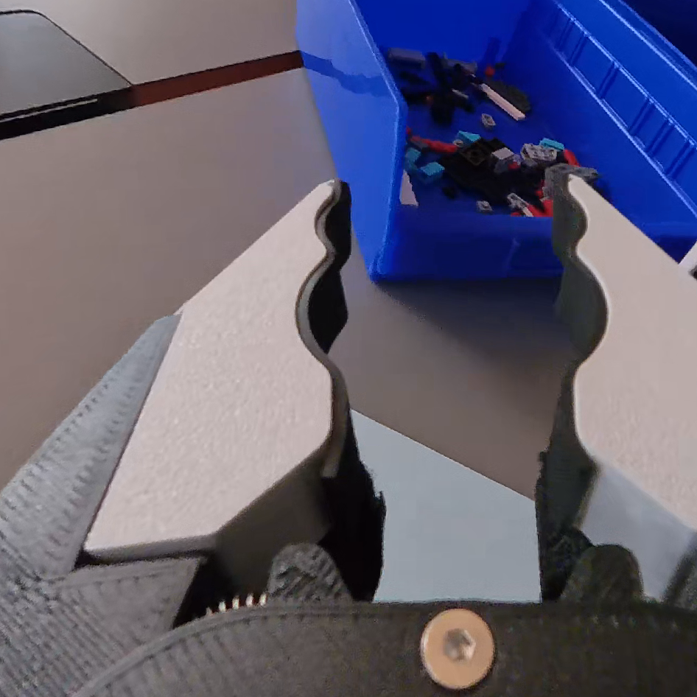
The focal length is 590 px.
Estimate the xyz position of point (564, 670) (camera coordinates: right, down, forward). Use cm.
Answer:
(1.9, 2.6, 5.2)

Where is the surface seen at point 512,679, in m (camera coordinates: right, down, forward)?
(0.014, 0.026, 0.052)

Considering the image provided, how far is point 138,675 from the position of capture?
5.8cm

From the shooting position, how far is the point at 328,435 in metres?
0.078

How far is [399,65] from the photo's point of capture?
447 millimetres

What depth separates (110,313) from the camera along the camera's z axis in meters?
0.259

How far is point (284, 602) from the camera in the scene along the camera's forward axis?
0.063 meters

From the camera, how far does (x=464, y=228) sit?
0.842 feet

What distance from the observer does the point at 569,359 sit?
11.43 inches

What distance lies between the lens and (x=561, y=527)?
0.732 ft

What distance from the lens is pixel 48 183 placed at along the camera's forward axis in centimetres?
29.5
